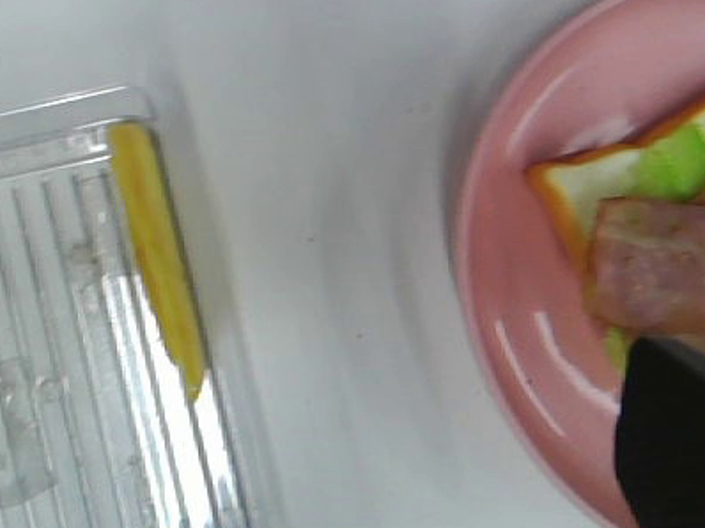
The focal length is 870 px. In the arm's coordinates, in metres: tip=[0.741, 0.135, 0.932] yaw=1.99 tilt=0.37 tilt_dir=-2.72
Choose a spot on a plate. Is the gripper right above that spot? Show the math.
Plate: at (674, 36)
Spot straight below the gripper: (255, 262)
Error right in the image ≈ 0.151 m
Error up in the image ≈ 0.085 m
Image right, in the arm's axes = (cos(yaw), sin(yaw)) = (cos(1.99), sin(1.99)) = (-0.407, 0.913)
Image up, in the arm's axes = (-sin(yaw), cos(yaw)) = (-0.913, -0.407)
Move = error right * image right + error up * image up = 0.151 * (-0.407, 0.913) + 0.085 * (-0.913, -0.407) = (-0.139, 0.103) m
Target = tip + move = (0.741, 0.135) + (-0.139, 0.103) = (0.602, 0.238) m
Distance to move = sqrt((-0.139)^2 + 0.103^2) = 0.173 m
Lined up (within 0.02 m)? 0.173 >= 0.02, so no
